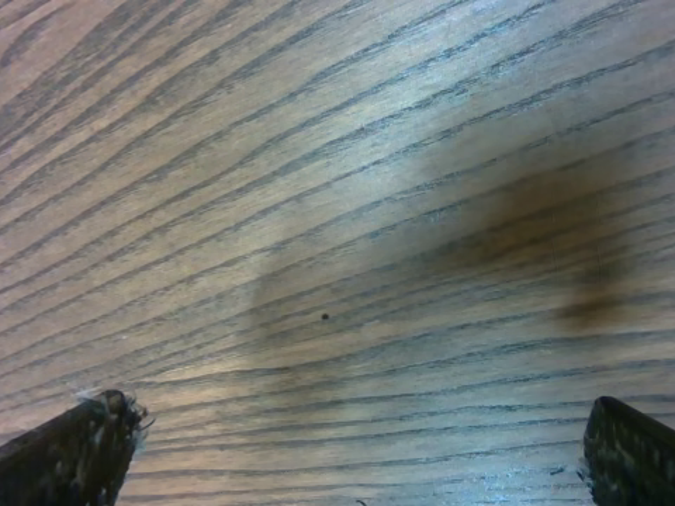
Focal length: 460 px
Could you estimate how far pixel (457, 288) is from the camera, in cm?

12.4 cm

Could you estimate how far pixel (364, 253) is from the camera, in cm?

13.1 cm

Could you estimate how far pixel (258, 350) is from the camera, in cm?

14.9 cm

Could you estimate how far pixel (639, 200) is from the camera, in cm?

10.6 cm

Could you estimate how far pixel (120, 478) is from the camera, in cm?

9.0 cm

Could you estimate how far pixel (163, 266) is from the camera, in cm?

15.3 cm

